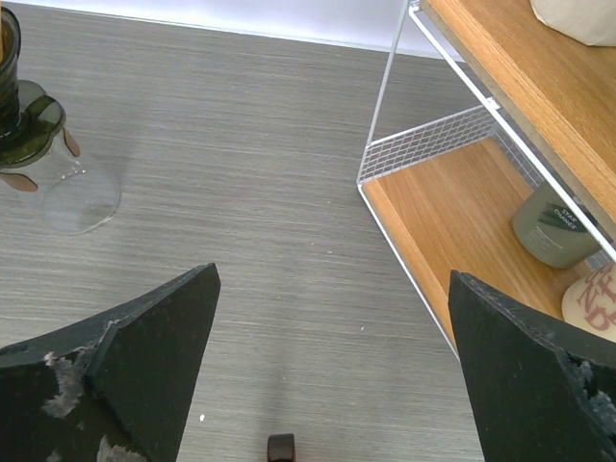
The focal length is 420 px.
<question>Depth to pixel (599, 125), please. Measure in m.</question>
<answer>The camera is 0.227 m from pixel (599, 125).</answer>
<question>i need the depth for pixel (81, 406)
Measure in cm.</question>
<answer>I'd say 7.6 cm.</answer>
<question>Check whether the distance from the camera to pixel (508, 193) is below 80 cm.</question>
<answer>yes</answer>
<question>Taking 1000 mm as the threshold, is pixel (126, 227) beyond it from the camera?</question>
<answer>no</answer>
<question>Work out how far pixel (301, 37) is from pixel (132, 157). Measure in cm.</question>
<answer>About 30.0 cm apart.</answer>
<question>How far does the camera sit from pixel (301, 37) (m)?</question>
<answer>0.616 m from the camera.</answer>
